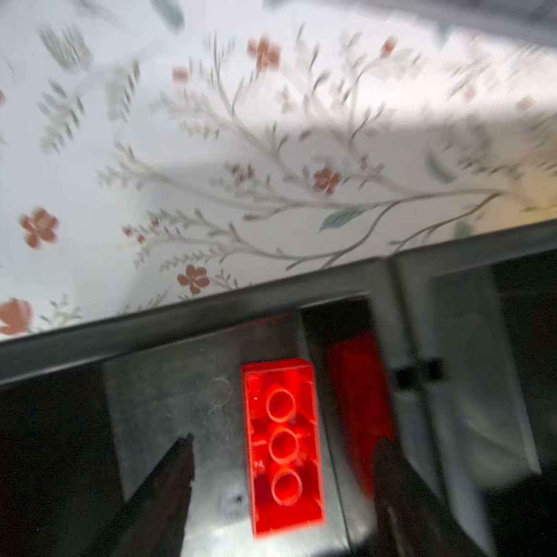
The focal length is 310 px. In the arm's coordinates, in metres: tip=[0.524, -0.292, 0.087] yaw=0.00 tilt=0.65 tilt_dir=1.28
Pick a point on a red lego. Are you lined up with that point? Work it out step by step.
Red lego: pixel (283, 448)
Spot straight below the gripper: (260, 416)
Offset right in the picture ≈ 0.011 m
Offset up in the picture ≈ -0.013 m
Picture right, in the arm's axes = (cos(yaw), sin(yaw)) = (cos(0.00), sin(0.00)) = (1.000, 0.000)
Picture up, in the arm's axes = (-sin(yaw), cos(yaw)) = (0.000, 1.000)
Move = offset right × picture right + offset up × picture up = 0.011 × (1.000, 0.000) + (-0.013) × (0.000, 1.000) = (0.011, -0.013) m
New position = tip + move = (0.524, -0.292) + (0.011, -0.013) = (0.535, -0.305) m
Length of the move = √(0.011² + (-0.013)²) = 0.017 m
Lined up (within 0.02 m)? 0.017 < 0.02, so yes
